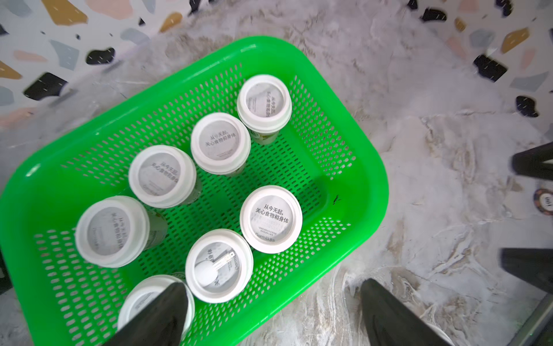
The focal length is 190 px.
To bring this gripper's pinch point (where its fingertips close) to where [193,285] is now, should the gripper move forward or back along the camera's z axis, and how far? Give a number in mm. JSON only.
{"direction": "forward", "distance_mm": 103}

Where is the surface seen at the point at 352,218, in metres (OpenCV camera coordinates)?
(0.090, 0.043, 0.220)

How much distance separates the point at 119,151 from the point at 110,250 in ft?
0.36

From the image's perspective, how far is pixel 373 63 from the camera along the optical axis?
0.35 m

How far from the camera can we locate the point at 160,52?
34.6 cm

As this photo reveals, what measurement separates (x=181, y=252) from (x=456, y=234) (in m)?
0.41

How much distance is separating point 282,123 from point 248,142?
0.161 ft

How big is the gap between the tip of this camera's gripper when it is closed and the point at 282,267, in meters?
0.13

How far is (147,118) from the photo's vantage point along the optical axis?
0.754 feet

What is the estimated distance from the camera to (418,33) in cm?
36.8

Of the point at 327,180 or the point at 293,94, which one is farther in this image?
the point at 327,180

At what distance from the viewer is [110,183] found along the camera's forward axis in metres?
0.27

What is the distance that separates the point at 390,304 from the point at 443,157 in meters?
0.35

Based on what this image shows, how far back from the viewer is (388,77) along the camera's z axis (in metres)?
0.35

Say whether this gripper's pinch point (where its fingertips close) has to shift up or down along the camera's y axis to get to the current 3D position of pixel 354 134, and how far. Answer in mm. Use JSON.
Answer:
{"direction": "up", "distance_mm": 97}

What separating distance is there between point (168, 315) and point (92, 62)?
1.443 feet

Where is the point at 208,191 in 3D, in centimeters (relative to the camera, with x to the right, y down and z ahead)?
(-9.7, 1.8, 29.2)

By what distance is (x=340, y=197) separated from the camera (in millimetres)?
267

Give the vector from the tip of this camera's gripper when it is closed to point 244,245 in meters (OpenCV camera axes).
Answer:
(-0.031, 0.017, 0.114)

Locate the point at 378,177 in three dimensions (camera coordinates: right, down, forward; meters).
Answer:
(0.113, -0.001, 0.209)

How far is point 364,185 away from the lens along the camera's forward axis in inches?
8.56

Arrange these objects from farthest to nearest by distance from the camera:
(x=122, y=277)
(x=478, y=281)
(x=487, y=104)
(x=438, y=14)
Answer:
(x=438, y=14) → (x=487, y=104) → (x=478, y=281) → (x=122, y=277)

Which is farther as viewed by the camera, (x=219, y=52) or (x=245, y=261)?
(x=219, y=52)

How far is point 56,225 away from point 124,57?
0.913 ft

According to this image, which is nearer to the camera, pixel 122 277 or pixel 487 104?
pixel 122 277

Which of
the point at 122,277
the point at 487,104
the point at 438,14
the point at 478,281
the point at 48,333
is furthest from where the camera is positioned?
the point at 438,14

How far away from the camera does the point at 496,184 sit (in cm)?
31.4
